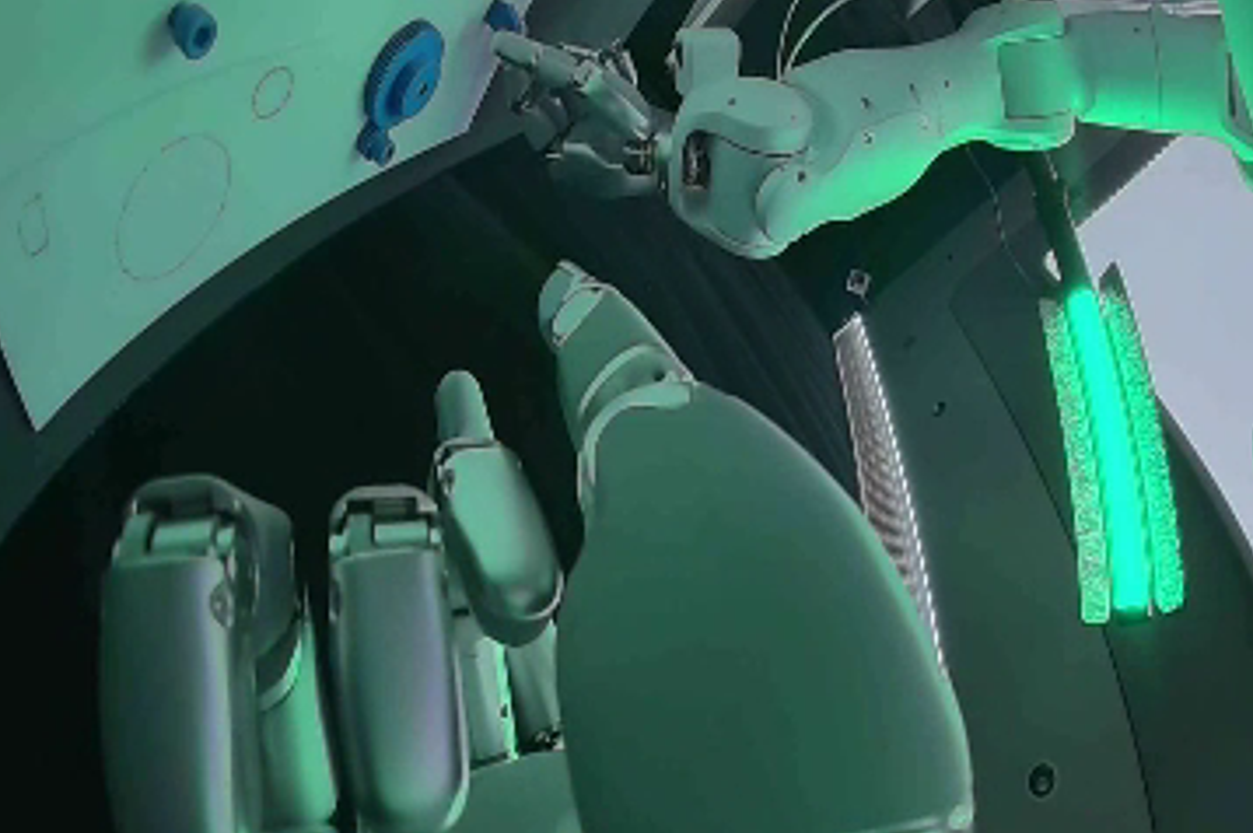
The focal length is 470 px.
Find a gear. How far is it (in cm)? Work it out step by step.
Location: (411, 71)
Edges: (378, 128), (430, 25)
Size in pixels = √((430 − 378)² + (128 − 25)²) = 115 px
True size ≈ 6.0 cm
Depth = focal length × true size / size in pixels = 470 × 6.0 / 115 = 24.5 cm
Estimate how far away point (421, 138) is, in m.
0.342
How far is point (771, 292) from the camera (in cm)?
227.9
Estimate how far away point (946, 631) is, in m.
1.336
